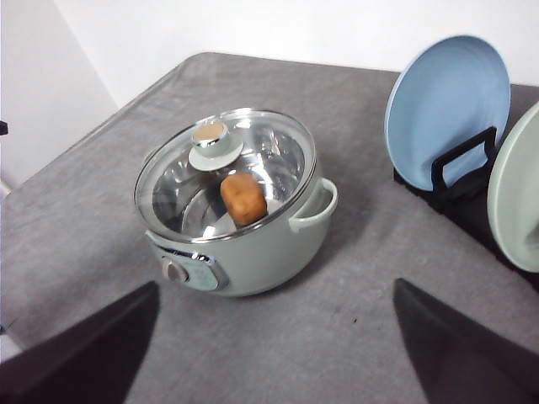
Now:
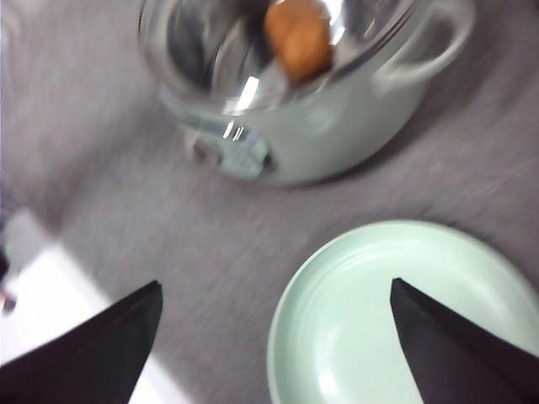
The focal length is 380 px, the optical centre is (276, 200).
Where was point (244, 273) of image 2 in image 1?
[202, 372]
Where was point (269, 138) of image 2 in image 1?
[223, 261]
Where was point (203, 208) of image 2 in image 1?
[169, 322]
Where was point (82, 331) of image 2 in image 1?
on the gripper
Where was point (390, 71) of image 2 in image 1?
[300, 216]
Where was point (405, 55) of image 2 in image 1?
[307, 207]
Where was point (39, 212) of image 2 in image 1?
[18, 336]
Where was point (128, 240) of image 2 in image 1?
hidden
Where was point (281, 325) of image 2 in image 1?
out of view
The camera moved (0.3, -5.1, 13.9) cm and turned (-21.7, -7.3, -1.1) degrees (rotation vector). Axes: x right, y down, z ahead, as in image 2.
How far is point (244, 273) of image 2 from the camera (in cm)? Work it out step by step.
Match in image 1: (202, 372)
Lens distortion: small
Corrected for the turn = (202, 372) rotated by (21.7, 7.3, 1.1) degrees = (254, 215)
Shift in y = 215 - 273 = -58 px
Pixels from centre = 215 - 200 = 15 px
Depth = (focal length * move down - pixels from centre * move ahead) / shift = (380 * (-5.1) - 15 * 13.9) / (-58) = (-1938 - 208.5) / (-58) = -2146.5 / (-58) = 37.0 cm
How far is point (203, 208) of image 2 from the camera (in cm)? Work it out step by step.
Match in image 1: (169, 322)
Lens distortion: small
Corrected for the turn = (169, 322) rotated by (21.7, 7.3, 1.1) degrees = (223, 171)
Shift in y = 171 - 208 = -37 px
Pixels from centre = 171 - 200 = -29 px
Depth = (focal length * move down - pixels from centre * move ahead) / shift = (380 * (-5.1) - (-29) * 13.9) / (-37) = (-1938 - (-403.1)) / (-37) = -1534.9 / (-37) = 41.5 cm
